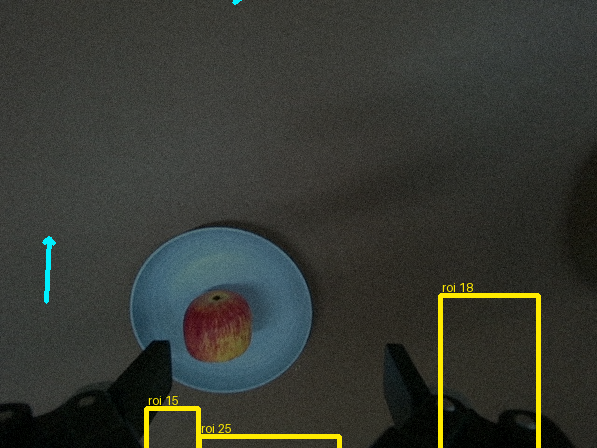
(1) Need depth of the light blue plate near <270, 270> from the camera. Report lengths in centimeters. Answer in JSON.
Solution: {"estimate_cm": 40.7}
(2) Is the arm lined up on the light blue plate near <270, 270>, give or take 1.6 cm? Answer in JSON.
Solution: {"estimate": false}
